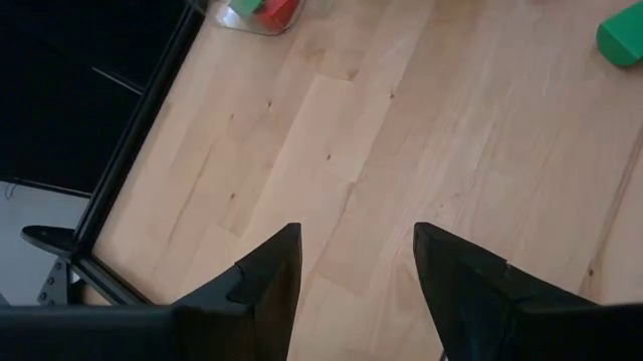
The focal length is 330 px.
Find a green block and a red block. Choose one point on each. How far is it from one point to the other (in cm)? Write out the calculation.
Green block: at (619, 34), depth ≈ 24.0 cm
Red block: at (273, 18), depth ≈ 37.4 cm
Offset in the image plane ≈ 28.9 cm
Depth offset = 37.4 - 24.0 = 13.4 cm
Straight-line distance = sqrt(offset in the image plane^2 + depth offset^2) = sqrt(28.9^2 + 13.4^2) = 31.9 cm
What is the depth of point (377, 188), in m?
0.30
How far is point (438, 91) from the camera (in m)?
0.30
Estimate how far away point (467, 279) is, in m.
0.07
